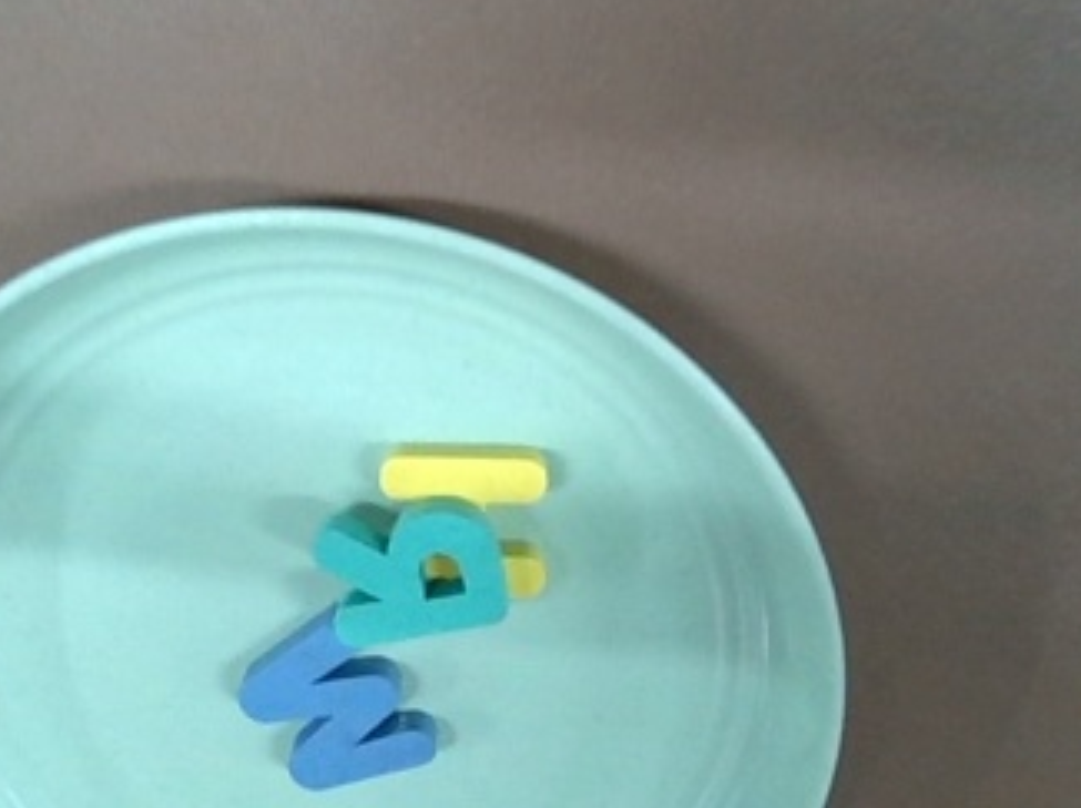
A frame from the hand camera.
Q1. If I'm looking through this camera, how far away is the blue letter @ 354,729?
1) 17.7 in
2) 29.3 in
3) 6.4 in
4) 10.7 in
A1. 4) 10.7 in

